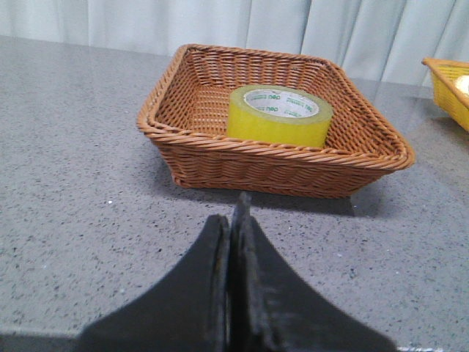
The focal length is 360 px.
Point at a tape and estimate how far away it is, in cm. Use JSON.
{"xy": [275, 105], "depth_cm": 42.6}
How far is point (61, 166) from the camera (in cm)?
34.3
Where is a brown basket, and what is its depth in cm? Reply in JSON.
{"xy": [183, 116], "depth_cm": 42.7}
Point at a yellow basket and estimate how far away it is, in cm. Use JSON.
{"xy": [448, 97], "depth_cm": 55.8}
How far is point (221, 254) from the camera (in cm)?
9.8
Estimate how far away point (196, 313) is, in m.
0.06
